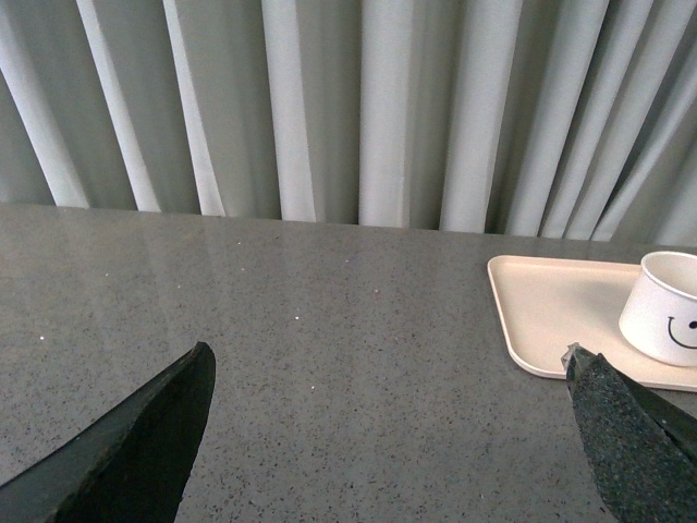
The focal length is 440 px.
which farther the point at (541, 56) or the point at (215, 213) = the point at (215, 213)
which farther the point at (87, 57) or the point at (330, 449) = the point at (87, 57)
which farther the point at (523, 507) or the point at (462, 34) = the point at (462, 34)
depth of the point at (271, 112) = 637mm
